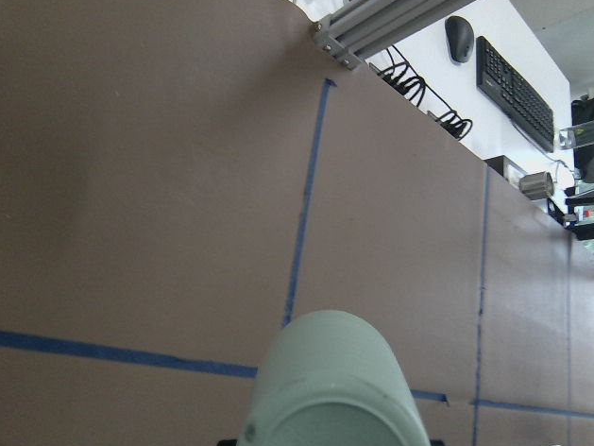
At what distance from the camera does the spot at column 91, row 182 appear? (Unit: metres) 0.330 metres
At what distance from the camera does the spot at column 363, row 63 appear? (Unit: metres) 0.578 metres
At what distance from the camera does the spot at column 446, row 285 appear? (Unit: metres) 0.639 metres
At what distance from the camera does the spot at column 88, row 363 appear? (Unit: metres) 0.311 metres
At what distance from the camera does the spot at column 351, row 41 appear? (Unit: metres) 0.509 metres
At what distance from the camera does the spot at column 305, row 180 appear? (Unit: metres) 0.479 metres
